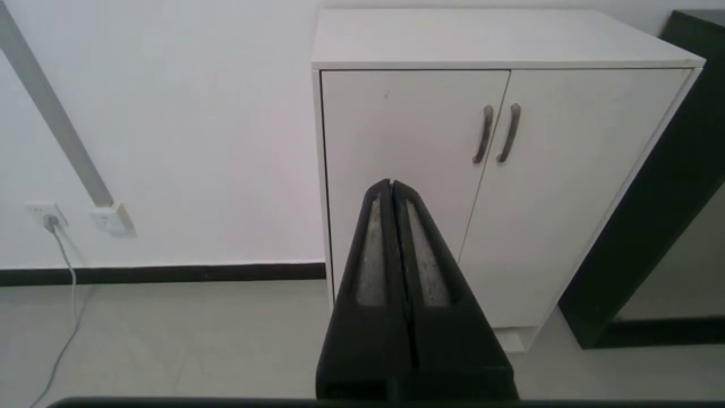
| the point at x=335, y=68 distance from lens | 40.2 cm |
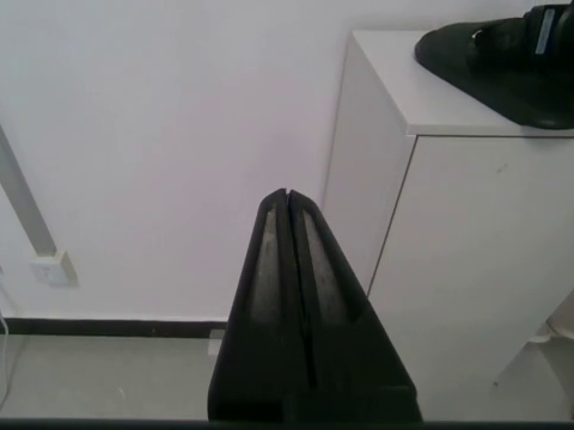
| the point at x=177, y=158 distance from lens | 57.7 cm |
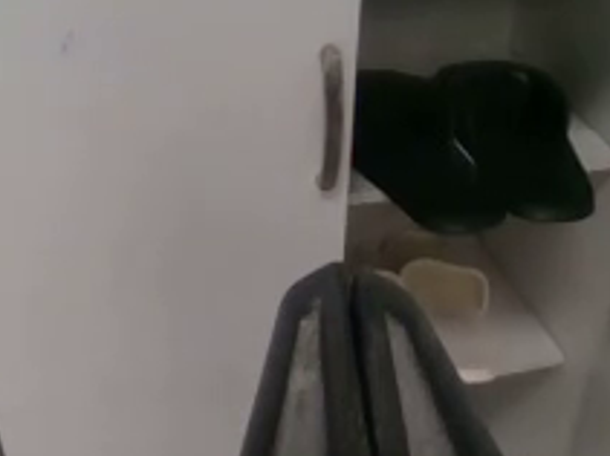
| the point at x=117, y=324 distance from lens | 52.4 cm |
